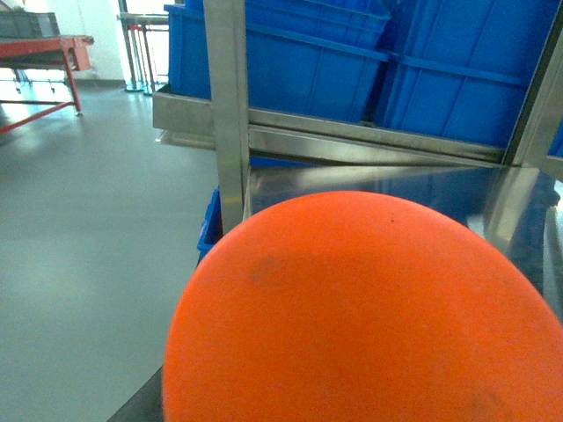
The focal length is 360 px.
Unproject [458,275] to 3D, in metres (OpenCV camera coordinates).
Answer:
(0.034, 0.011, 0.071)

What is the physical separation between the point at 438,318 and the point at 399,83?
2.546ft

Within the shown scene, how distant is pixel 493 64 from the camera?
2.389 feet

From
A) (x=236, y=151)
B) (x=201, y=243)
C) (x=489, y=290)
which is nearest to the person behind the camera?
(x=489, y=290)

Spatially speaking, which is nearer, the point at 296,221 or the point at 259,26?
the point at 296,221

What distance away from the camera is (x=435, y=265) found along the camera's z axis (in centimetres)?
7.2

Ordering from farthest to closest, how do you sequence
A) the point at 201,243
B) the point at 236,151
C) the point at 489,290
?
the point at 201,243 > the point at 236,151 > the point at 489,290

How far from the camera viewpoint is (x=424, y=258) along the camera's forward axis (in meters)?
0.07

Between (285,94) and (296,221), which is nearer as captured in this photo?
(296,221)

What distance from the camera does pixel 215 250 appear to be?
0.08 m

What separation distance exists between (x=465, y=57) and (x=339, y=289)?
2.690 feet

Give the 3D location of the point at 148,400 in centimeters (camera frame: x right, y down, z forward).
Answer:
(-3.0, 3.8, 7.5)

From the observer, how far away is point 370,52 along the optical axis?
2.434 ft

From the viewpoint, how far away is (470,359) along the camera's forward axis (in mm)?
61

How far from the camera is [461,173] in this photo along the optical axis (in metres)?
0.72

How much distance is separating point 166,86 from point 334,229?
30.35 inches

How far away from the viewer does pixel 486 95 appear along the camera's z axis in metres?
0.76

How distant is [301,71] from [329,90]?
76 millimetres

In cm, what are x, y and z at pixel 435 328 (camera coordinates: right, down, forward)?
(2.7, 2.0, 6.4)

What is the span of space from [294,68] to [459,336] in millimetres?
786

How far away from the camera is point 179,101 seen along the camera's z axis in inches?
27.12

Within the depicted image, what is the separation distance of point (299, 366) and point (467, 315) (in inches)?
1.29

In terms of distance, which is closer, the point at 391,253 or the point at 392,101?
the point at 391,253
